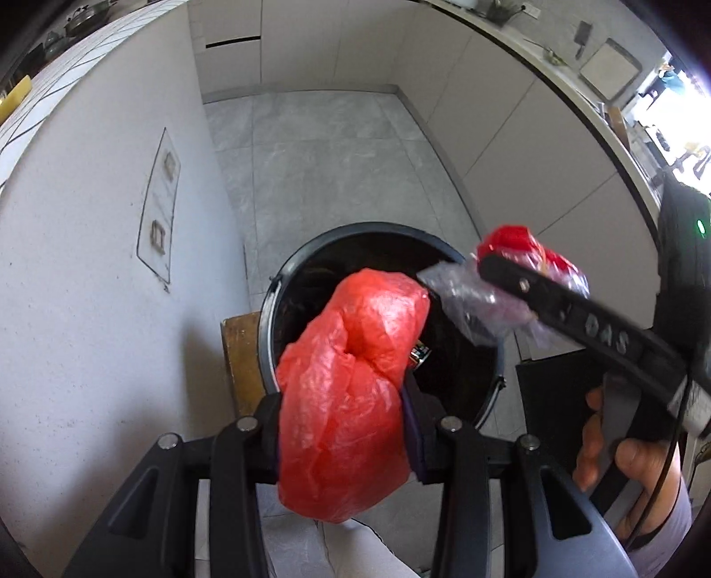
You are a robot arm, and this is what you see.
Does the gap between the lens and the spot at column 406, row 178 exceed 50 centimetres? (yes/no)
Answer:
yes
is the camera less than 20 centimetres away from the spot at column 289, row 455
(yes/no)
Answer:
yes
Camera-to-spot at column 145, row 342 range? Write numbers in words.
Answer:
nineteen centimetres
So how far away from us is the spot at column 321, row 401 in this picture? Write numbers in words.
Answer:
eight centimetres
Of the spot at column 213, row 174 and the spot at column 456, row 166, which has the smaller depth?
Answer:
the spot at column 213, row 174
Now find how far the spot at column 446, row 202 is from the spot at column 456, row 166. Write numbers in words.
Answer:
twenty centimetres
